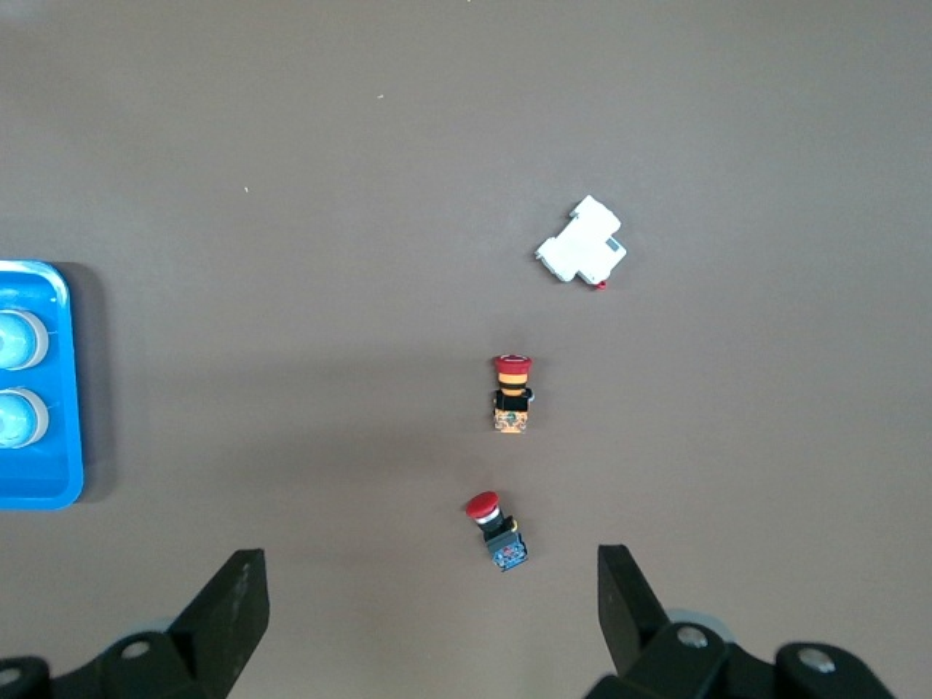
Would a move to the left bring the gripper in line with the white breaker block? Format: JSON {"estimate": false}
Estimate how much forward motion is left before the fingertips draw level with the white breaker block. [cm] Roughly is fine. Format: JSON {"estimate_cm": 39}
Q: Based on the wrist camera image, which vertical direction must the end effector shift to point directly at the white breaker block? Format: JSON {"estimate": "up"}
